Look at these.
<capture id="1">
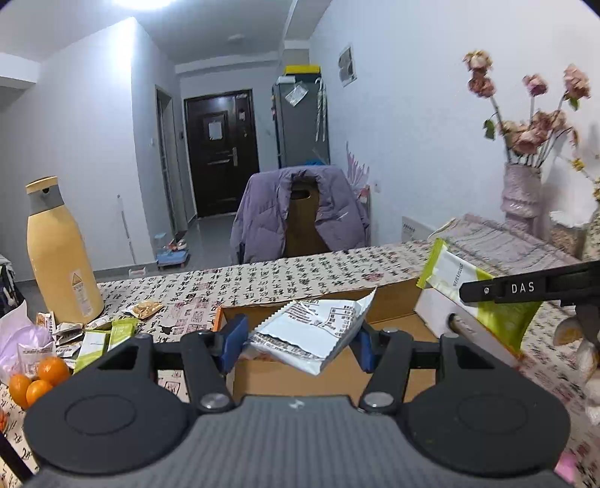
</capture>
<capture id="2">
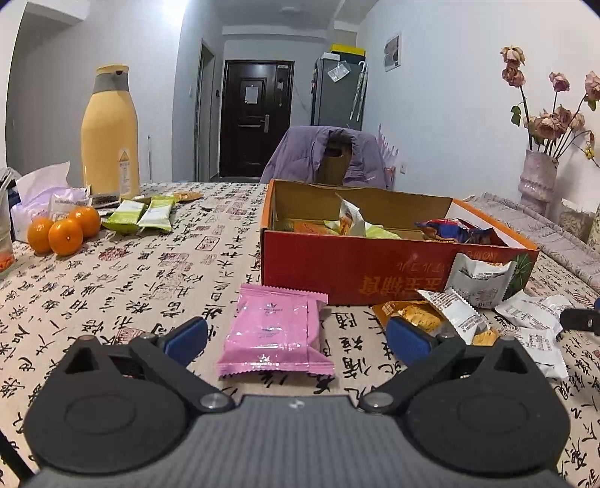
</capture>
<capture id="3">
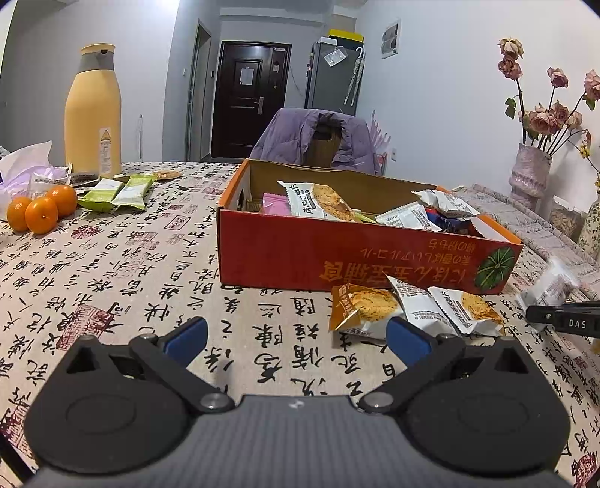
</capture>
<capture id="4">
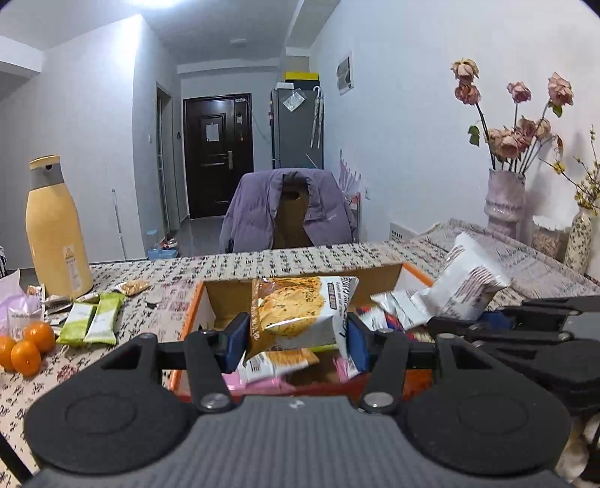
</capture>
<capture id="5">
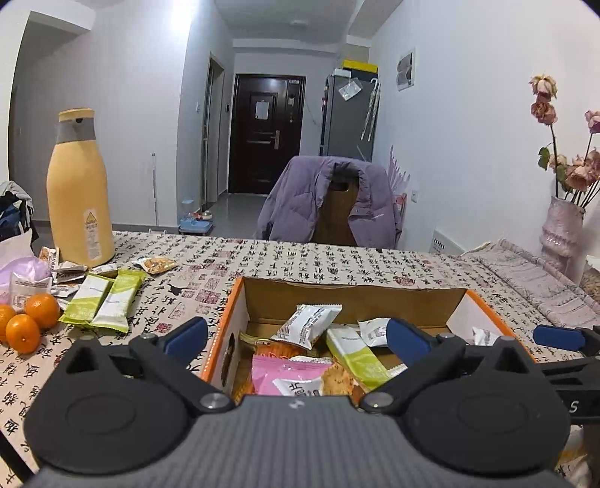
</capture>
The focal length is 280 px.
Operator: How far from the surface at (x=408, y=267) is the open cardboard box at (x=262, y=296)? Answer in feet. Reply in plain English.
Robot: About 1.2 feet.
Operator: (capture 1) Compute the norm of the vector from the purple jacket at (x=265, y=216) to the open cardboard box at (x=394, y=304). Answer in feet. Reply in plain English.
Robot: I get 2.8 feet.
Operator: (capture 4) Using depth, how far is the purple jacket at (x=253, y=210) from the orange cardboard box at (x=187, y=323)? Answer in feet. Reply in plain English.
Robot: It's about 3.2 feet.
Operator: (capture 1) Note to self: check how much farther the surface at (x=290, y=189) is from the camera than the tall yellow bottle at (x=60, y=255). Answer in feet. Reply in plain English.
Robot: Depth difference is 2.7 feet.
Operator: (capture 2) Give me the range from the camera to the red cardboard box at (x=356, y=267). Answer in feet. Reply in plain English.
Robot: The depth is 0.8 feet.
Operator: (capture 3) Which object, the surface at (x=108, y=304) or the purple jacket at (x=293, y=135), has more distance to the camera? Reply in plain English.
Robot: That would be the purple jacket at (x=293, y=135).
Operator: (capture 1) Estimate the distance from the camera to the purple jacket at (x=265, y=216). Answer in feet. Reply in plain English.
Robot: The purple jacket at (x=265, y=216) sits about 3.9 feet away.
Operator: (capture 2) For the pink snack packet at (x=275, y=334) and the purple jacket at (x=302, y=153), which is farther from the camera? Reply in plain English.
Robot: It would be the purple jacket.
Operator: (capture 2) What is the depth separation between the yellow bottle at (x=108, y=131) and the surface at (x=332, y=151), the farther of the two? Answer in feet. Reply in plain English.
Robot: Something like 2.7 feet.
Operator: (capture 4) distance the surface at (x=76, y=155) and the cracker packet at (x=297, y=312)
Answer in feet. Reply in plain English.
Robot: I'd say 10.0 feet.
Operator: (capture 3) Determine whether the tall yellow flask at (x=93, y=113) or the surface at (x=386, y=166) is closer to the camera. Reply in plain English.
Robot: The tall yellow flask at (x=93, y=113).
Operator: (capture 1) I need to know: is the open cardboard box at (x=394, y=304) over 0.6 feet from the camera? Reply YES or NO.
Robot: YES
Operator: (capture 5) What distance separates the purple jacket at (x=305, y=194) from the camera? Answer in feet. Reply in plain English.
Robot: The depth is 3.7 feet.
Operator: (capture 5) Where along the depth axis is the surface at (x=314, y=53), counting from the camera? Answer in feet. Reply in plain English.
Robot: Maybe 12.2 feet.
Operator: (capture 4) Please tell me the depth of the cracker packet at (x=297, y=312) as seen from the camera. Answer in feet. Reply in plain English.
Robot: Maybe 0.4 feet.
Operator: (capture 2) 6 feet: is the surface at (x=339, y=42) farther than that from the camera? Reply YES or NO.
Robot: YES
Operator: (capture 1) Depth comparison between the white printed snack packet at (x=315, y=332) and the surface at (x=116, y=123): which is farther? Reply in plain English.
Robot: The surface at (x=116, y=123) lies farther out.
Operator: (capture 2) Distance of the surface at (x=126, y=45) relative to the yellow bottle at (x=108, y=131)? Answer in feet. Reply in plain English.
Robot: It's about 8.7 feet.
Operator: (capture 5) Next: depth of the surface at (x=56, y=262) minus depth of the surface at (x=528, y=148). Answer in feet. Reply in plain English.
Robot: That's about -1.2 feet.
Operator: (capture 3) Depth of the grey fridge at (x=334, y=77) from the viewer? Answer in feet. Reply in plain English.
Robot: I'd say 8.6 feet.
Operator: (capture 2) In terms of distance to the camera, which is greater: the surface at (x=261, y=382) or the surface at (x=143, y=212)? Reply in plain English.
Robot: Looks like the surface at (x=143, y=212).
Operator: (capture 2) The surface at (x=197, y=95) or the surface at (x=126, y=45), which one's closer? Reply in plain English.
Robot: The surface at (x=126, y=45) is closest.
